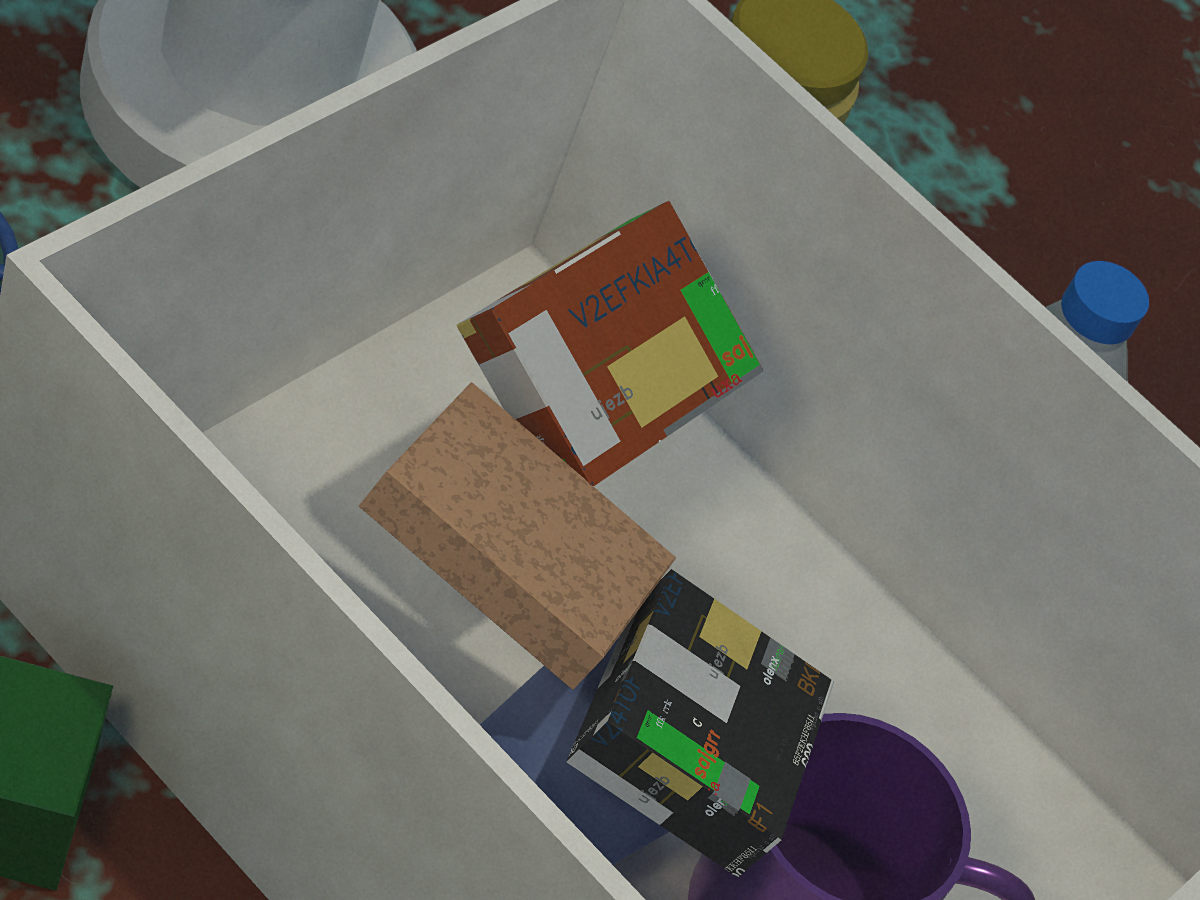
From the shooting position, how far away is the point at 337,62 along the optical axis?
1128mm

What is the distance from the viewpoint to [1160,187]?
1318mm

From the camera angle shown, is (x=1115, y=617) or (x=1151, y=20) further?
(x=1151, y=20)

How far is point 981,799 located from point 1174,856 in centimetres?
7.8

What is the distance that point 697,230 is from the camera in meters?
1.106

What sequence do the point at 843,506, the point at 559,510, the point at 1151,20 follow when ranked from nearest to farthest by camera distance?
the point at 559,510
the point at 843,506
the point at 1151,20

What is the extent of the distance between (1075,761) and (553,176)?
31.7 centimetres

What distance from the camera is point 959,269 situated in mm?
1013

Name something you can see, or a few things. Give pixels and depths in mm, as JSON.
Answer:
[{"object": "box", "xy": [613, 345], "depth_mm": 978}]

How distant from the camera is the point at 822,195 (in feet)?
3.433

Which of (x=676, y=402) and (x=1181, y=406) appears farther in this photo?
(x=1181, y=406)

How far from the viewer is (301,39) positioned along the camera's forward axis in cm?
110.4

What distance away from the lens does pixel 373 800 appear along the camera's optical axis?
34.76 inches

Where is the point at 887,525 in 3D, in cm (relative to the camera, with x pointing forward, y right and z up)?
(110.6, 11.4, -3.0)

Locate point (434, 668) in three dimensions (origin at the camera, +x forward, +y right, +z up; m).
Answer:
(1.041, -0.062, -0.082)

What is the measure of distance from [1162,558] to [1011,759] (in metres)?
0.122

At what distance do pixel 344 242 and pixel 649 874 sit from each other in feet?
0.858

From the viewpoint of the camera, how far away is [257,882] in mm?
969
